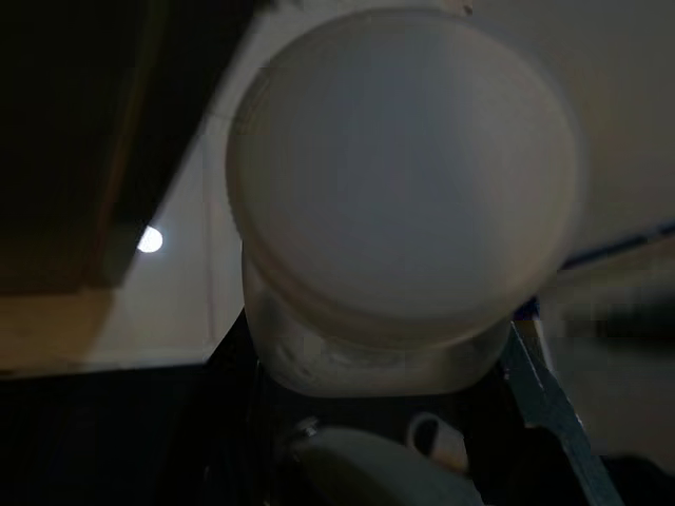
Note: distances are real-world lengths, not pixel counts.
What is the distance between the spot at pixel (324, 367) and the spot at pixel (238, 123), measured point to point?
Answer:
4.1 centimeters
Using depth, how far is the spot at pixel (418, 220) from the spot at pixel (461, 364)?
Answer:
2.6 centimeters
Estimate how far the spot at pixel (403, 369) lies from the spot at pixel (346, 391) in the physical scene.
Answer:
1.1 centimeters
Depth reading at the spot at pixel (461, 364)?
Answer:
7.0 centimeters
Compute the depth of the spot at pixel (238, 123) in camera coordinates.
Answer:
6.5 centimeters
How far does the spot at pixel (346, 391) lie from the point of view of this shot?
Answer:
7.3 centimeters
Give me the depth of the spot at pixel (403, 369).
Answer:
6.8 centimeters
